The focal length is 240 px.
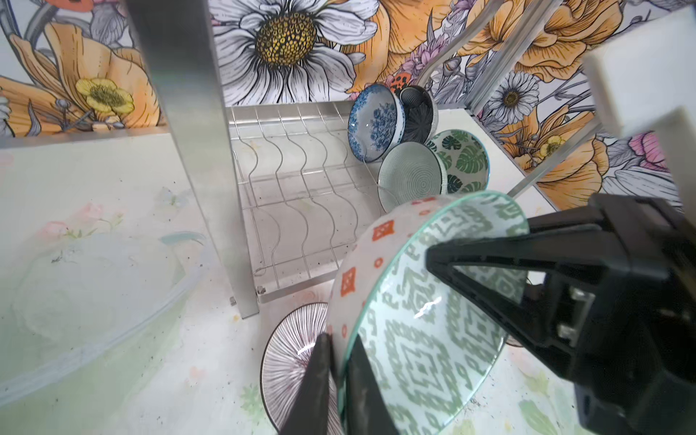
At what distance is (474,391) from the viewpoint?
144mm

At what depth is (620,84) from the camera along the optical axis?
0.088m

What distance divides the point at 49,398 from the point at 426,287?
13.72 inches

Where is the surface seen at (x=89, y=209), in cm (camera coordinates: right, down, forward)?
(-32.7, 0.0, 31.8)

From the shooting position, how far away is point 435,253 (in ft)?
0.495

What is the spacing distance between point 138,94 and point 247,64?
0.577ft

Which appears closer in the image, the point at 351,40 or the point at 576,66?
the point at 351,40

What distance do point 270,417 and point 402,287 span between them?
16.1cm

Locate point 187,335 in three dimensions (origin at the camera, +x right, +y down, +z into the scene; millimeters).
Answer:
(-168, 131, 271)

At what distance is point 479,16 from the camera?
0.343 meters

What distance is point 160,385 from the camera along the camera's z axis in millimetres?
244

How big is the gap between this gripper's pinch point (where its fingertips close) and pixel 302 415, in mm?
37

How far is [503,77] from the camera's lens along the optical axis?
656mm

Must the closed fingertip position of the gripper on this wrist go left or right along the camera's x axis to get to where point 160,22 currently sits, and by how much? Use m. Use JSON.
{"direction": "left", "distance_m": 0.046}

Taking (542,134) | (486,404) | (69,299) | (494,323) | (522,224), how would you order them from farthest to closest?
(542,134), (486,404), (69,299), (494,323), (522,224)

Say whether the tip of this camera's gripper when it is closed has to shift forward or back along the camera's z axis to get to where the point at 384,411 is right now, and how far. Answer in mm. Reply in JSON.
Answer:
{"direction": "back", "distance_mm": 34}

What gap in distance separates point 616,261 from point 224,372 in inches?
12.51

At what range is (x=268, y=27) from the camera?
38.5 cm

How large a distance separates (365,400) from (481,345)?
0.412ft

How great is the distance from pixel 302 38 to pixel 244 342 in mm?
441

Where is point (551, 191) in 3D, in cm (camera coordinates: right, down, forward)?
(53.3, -4.3, 61.0)

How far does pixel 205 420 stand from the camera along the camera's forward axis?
23.7cm

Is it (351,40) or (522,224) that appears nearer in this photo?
(522,224)

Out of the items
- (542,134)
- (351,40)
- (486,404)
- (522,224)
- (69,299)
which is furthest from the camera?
(542,134)

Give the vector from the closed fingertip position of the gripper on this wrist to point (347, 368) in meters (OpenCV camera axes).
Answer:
(0.003, -0.004, -0.017)

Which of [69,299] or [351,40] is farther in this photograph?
[351,40]

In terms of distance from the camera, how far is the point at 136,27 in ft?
0.208
